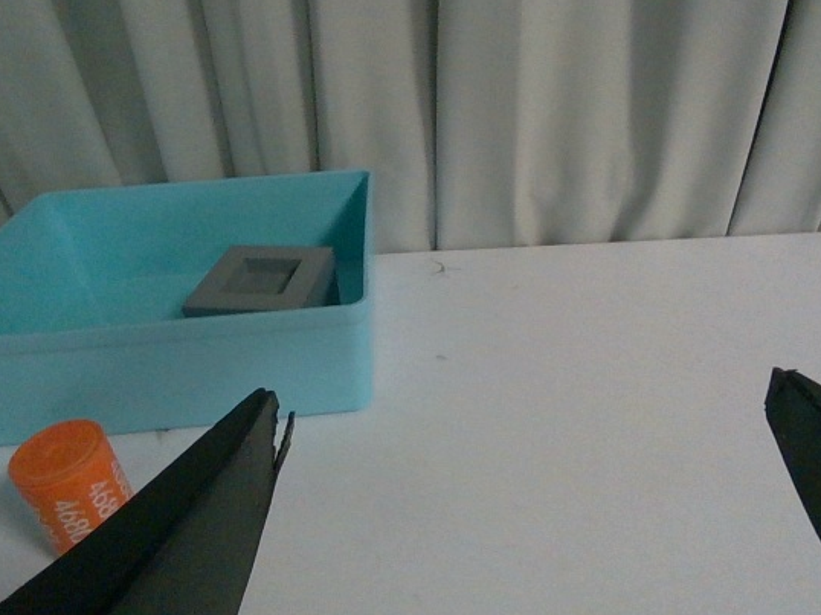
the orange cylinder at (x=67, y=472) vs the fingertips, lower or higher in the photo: lower
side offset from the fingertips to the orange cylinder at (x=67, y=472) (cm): left: 20.6
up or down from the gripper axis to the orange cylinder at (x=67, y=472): down
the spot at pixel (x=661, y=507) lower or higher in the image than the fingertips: lower
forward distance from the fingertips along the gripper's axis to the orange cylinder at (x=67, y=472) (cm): 13.8
